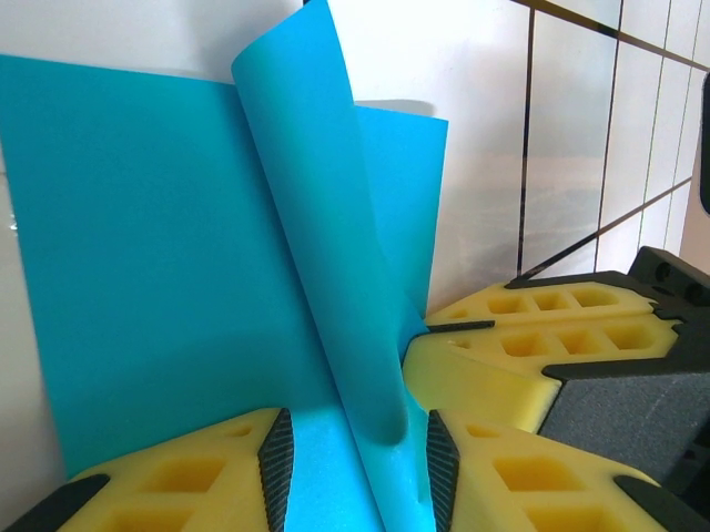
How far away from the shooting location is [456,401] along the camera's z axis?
10.9cm

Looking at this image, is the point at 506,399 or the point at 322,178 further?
the point at 506,399

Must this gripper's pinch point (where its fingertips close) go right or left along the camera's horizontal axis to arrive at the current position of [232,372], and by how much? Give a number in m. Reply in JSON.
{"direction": "left", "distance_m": 0.025}

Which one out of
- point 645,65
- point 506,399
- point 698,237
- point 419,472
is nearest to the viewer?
point 506,399

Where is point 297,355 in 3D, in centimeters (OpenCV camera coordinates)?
(-1.2, 1.9, 9.6)

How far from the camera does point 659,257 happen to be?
0.144 m

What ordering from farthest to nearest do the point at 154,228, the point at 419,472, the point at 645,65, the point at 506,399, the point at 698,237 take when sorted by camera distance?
the point at 698,237 > the point at 645,65 > the point at 419,472 > the point at 506,399 > the point at 154,228

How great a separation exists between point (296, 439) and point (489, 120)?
0.111 meters

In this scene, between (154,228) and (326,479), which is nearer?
(154,228)

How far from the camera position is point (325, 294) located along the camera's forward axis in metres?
0.088

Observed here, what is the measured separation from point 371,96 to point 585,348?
8.0 centimetres

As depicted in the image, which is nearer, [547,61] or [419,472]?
[419,472]

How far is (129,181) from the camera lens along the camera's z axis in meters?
0.067

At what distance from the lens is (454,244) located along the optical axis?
0.137 metres

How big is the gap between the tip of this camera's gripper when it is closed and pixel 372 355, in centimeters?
1.6

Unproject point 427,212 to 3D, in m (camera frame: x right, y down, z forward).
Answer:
(0.021, -0.016, 0.121)

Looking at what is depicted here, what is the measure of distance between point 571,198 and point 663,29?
16.2 cm

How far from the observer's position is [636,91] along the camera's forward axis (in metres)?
0.251

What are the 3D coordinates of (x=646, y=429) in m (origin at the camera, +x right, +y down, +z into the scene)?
(0.064, 0.035, 0.094)

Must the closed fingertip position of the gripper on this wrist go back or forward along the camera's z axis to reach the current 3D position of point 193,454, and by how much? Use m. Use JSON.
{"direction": "back", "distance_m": 0.024}

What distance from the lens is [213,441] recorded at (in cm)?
7.4

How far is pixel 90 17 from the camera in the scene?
60mm

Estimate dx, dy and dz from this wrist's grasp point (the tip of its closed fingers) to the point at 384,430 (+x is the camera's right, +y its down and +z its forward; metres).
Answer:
(0.006, 0.005, 0.012)

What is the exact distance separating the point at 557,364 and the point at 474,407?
22mm

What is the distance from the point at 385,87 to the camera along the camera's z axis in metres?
0.104

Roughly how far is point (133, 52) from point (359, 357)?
2.70 inches
